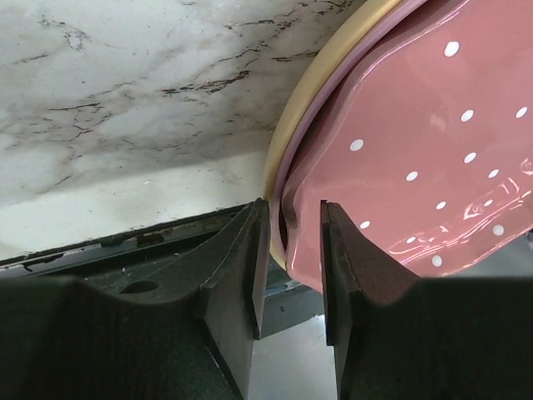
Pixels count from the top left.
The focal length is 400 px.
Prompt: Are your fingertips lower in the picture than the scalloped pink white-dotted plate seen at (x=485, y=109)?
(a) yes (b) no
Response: (a) yes

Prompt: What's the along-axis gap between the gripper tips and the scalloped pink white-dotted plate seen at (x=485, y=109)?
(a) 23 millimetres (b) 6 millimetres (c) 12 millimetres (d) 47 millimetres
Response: (d) 47 millimetres

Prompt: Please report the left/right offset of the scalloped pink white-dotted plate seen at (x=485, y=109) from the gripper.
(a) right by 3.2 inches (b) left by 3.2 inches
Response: (a) right by 3.2 inches

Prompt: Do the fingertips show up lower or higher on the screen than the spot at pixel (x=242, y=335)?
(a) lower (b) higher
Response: (b) higher

